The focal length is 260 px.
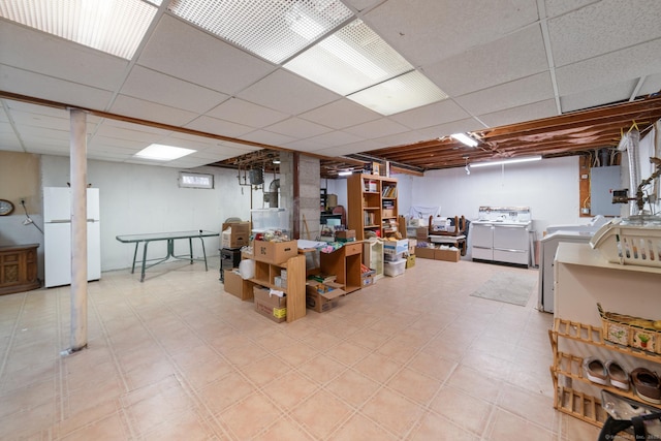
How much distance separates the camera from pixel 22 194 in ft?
15.9

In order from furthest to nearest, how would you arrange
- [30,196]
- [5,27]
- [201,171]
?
[201,171], [30,196], [5,27]

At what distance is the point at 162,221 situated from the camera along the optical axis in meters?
6.68

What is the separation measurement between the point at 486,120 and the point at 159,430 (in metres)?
4.18

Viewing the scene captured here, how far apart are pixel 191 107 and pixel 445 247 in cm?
673

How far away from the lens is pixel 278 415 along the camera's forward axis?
179 cm

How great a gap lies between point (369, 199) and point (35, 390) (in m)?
5.11

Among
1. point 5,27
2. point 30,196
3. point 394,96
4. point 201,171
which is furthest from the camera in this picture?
point 201,171

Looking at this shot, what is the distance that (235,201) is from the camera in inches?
317

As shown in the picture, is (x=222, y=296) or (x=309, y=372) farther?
(x=222, y=296)

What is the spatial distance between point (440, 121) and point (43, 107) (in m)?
4.33

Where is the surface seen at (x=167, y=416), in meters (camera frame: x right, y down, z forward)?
(-1.14, 1.37, 1.80)

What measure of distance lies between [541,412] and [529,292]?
10.5 feet

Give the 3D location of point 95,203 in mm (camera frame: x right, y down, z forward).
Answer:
(-4471, -314, 4898)

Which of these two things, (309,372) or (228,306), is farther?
(228,306)

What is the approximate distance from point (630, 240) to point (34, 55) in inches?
160

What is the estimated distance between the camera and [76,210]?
104 inches

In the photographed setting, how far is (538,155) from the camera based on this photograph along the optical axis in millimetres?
6141

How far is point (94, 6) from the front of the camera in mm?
1374

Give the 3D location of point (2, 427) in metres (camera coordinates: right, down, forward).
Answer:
(-2.20, 1.38, 1.72)

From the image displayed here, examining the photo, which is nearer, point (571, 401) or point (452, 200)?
point (571, 401)

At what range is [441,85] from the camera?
2193mm

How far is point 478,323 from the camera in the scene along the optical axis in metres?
3.19
